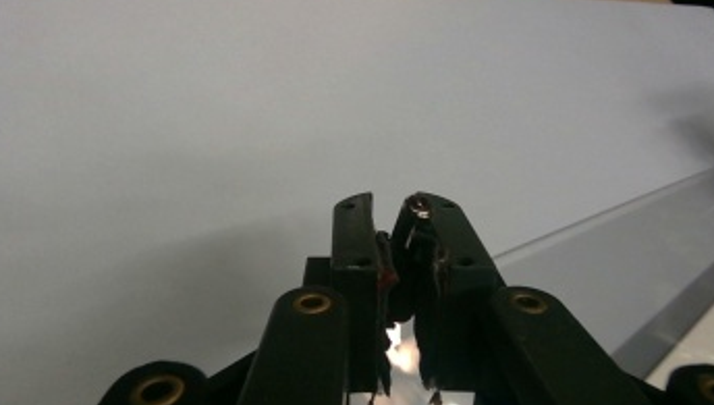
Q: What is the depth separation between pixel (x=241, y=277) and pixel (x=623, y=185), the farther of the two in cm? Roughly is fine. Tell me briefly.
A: 11 centimetres.
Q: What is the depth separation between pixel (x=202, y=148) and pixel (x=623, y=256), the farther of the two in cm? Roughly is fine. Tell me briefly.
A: 6 centimetres.
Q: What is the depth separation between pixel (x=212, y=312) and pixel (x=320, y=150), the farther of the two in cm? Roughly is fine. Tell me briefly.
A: 5 centimetres.
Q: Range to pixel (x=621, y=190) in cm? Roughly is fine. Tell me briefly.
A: It's about 24 centimetres away.
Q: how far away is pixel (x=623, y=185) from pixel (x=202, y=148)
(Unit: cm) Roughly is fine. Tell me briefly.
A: It's about 21 centimetres.
